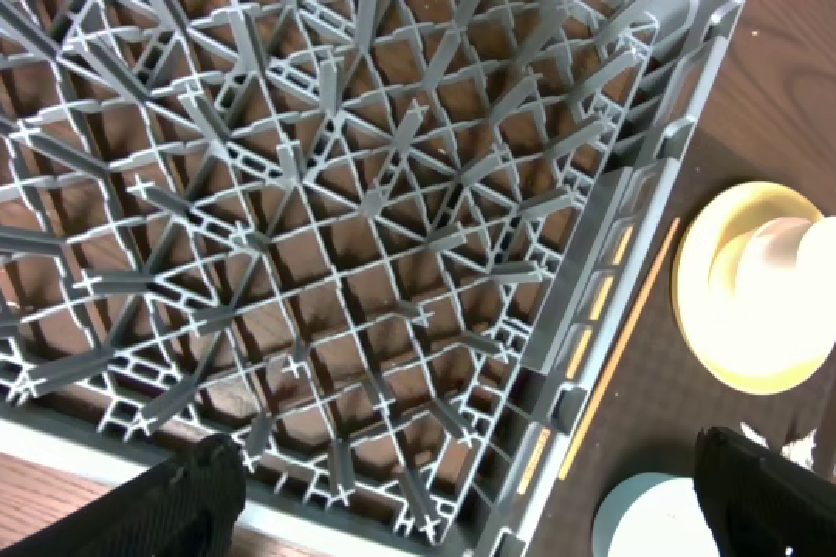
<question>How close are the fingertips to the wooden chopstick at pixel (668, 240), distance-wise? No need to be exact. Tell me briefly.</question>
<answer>Around 0.38 meters to the wooden chopstick at pixel (668, 240).</answer>
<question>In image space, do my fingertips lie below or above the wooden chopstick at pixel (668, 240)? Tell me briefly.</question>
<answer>The fingertips appear below the wooden chopstick at pixel (668, 240) in the camera image.</answer>
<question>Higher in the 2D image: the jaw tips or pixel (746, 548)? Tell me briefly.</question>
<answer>In the 2D image, the jaw tips appear higher than pixel (746, 548).</answer>
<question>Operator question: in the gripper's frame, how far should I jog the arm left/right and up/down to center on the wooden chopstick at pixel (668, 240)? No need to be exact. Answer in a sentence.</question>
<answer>In the gripper's own frame, pointing the fingers straight at the wooden chopstick at pixel (668, 240) calls for a shift of 0.18 meters right and 0.09 meters down.</answer>
